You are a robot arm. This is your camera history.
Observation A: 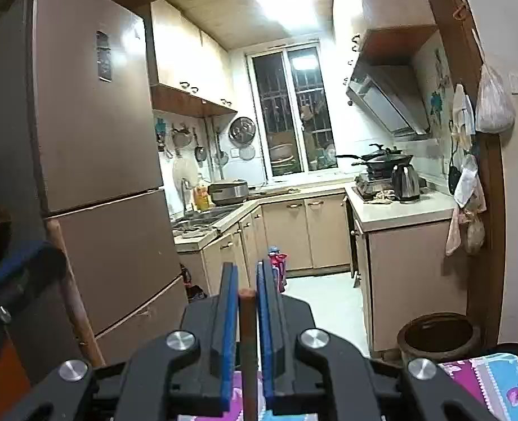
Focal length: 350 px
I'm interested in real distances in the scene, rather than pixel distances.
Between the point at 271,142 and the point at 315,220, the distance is 1.03 meters.
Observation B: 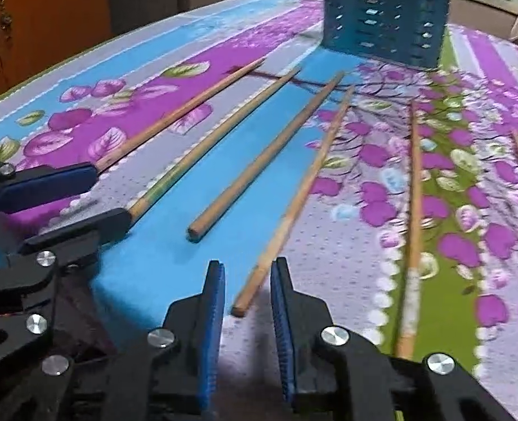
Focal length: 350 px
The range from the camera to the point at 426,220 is 0.17 meters.
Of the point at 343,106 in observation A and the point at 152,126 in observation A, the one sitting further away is the point at 343,106 in observation A.
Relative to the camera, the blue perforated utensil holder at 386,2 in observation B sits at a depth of 0.30 meters.
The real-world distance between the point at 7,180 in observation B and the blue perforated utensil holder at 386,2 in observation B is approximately 0.37 meters.
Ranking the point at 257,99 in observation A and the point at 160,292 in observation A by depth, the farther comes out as the point at 257,99 in observation A.
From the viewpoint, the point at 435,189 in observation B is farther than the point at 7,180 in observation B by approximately 0.06 meters.
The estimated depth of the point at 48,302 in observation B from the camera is 0.09 meters.
